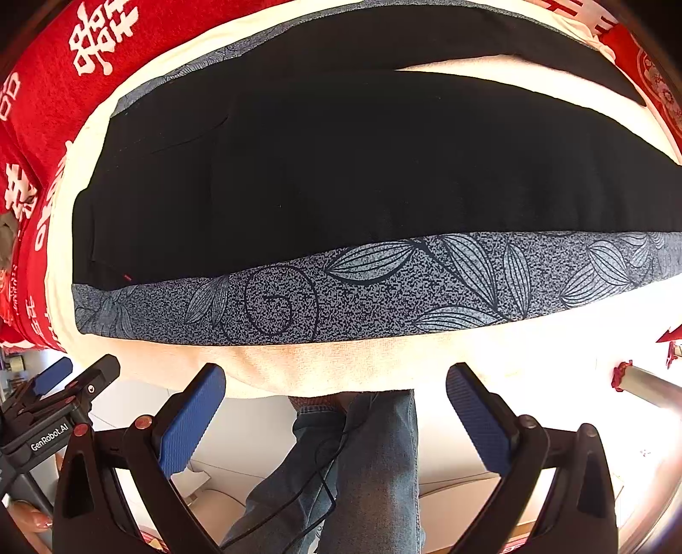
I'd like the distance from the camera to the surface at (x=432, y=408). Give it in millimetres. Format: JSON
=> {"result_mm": 527}
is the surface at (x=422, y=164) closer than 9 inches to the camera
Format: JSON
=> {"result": true}
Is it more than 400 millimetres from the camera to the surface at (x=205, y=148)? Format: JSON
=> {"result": false}
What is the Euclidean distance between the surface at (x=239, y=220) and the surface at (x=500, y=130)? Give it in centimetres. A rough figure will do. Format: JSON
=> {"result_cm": 21}
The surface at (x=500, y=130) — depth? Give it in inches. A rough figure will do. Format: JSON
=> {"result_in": 5}
